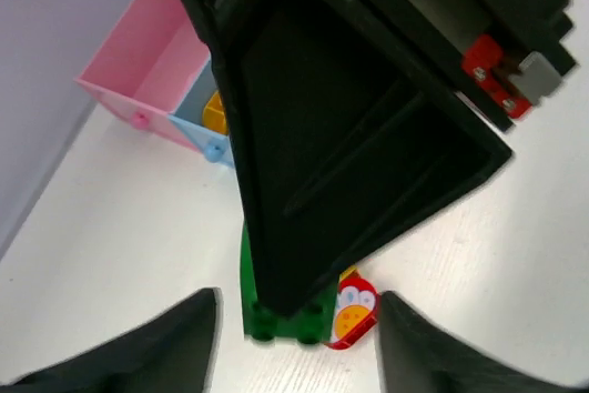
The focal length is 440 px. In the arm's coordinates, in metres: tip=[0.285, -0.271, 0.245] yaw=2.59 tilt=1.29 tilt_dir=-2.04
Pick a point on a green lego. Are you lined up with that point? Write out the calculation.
Green lego: pixel (308, 326)
Spot straight below the gripper: (294, 298)
Gap right in the picture: about 0.004 m
Gap up in the picture: about -0.008 m
Picture right, in the arm's axes = (cos(yaw), sin(yaw)) = (cos(2.59), sin(2.59)) = (-0.852, 0.524)
Picture up, in the arm's axes = (-sin(yaw), cos(yaw)) = (-0.524, -0.852)
Move = gap right * picture right + gap up * picture up = 0.004 * (-0.852, 0.524) + (-0.008) * (-0.524, -0.852) = (0.001, 0.009) m
New position = tip + move = (0.285, -0.271) + (0.001, 0.009) = (0.286, -0.262) m
Distance to move = sqrt(0.001^2 + 0.009^2) = 0.009 m
Lined up (within 0.02 m)? 0.009 < 0.02, so yes
